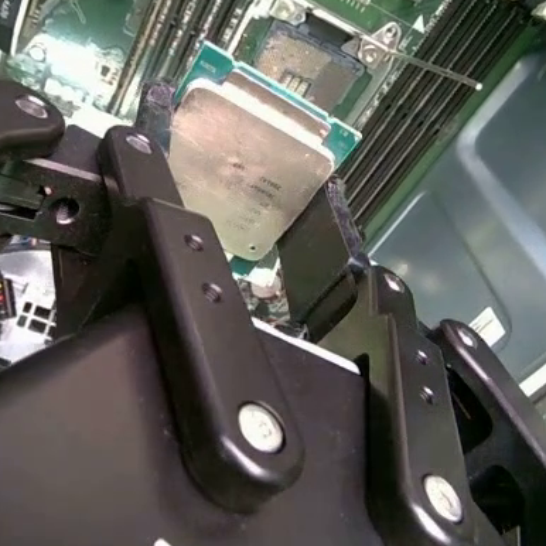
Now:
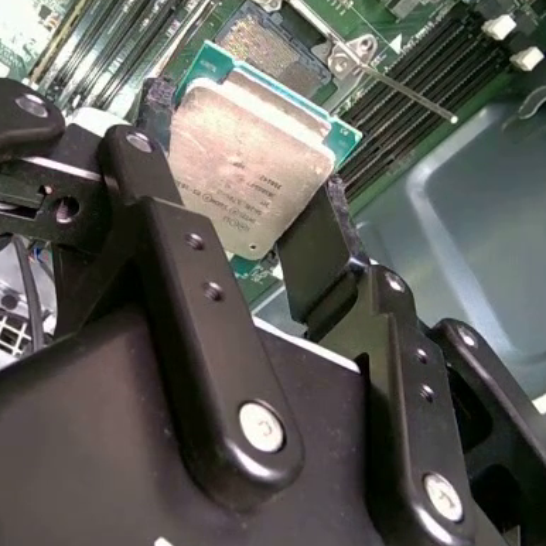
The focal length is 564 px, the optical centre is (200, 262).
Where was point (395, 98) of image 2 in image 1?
[427, 74]
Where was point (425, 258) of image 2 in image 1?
[485, 215]
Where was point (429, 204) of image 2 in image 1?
[481, 163]
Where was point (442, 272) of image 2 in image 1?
[502, 223]
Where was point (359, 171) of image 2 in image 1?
[409, 146]
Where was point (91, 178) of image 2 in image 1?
on the gripper
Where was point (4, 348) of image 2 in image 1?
hidden
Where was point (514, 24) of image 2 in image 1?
out of view
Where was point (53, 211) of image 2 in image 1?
on the gripper
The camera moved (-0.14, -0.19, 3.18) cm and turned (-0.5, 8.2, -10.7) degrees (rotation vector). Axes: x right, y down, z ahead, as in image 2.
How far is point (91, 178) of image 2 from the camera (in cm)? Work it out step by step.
In image 1: it moves with the camera, so can't triangulate
Depth ≈ 10.6 cm
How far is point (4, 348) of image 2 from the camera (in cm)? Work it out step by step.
In image 1: hidden, so can't triangulate
Depth ≈ 29.4 cm
